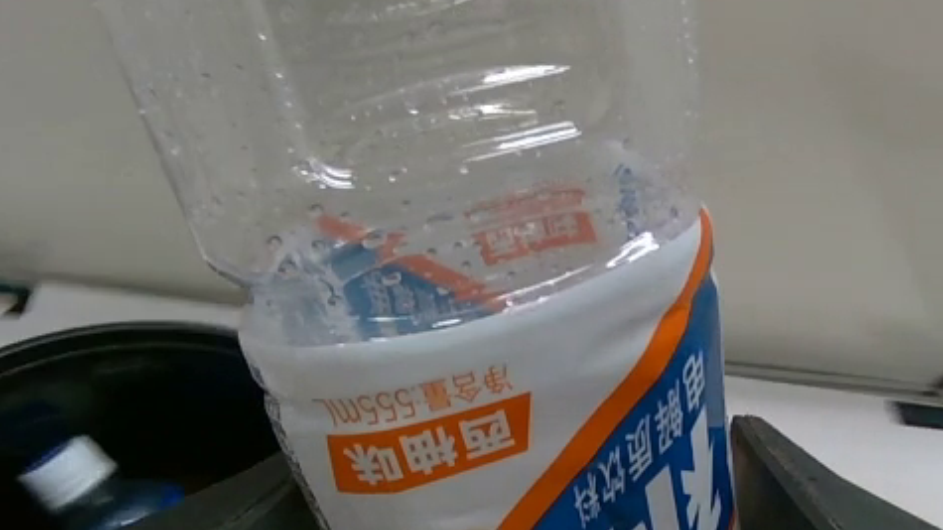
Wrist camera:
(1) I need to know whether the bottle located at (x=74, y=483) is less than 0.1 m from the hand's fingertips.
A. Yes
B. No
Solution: B.
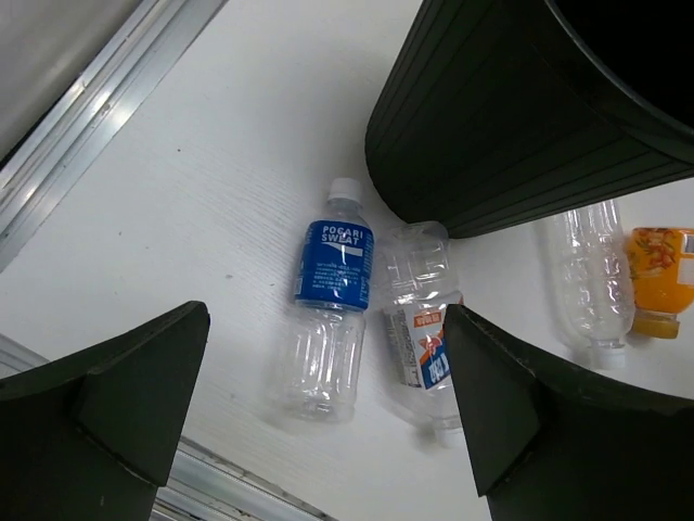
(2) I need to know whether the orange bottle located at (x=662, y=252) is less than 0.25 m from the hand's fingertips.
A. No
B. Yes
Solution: A.
